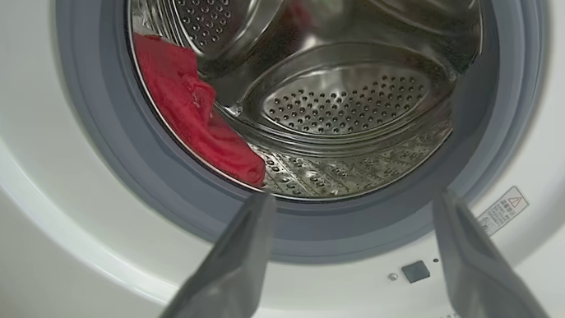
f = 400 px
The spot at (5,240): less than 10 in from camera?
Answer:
no
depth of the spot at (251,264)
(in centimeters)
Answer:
9.3 cm
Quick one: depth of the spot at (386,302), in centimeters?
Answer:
39.1 cm
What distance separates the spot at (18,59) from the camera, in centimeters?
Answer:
32.4 cm
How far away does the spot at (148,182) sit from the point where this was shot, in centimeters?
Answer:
36.2 cm
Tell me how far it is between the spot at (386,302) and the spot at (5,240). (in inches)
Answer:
13.8 in
